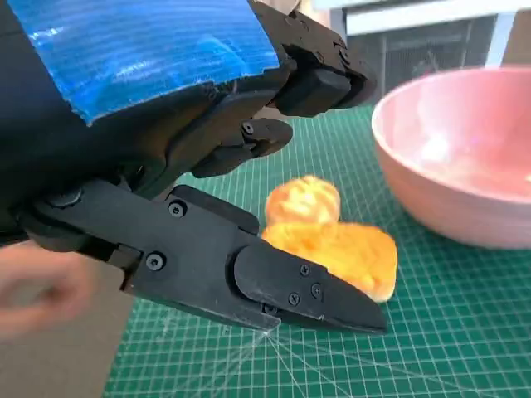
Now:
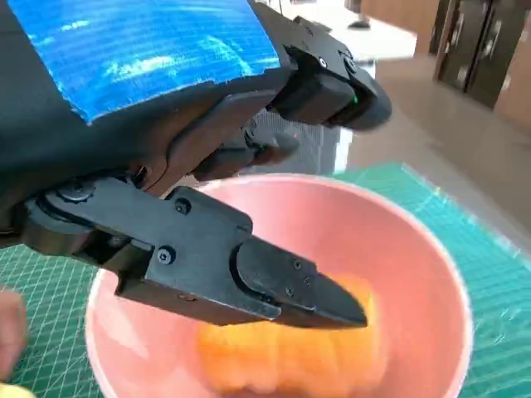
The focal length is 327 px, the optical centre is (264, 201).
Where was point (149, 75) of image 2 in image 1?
moved
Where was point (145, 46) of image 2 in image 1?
moved
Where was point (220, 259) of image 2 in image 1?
on the gripper
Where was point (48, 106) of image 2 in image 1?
on the gripper
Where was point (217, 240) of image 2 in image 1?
on the gripper
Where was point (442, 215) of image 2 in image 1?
out of view
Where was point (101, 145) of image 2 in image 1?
on the gripper
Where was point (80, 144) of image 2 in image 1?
on the gripper
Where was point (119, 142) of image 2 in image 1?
on the gripper
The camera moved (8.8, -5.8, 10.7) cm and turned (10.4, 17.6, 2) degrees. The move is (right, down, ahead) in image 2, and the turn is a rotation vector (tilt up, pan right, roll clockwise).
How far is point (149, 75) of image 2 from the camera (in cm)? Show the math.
Match in image 1: it moved, so can't triangulate
Depth ~ 5.7 cm
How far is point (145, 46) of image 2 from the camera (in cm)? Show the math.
Match in image 1: it moved, so can't triangulate
Depth ~ 5.7 cm
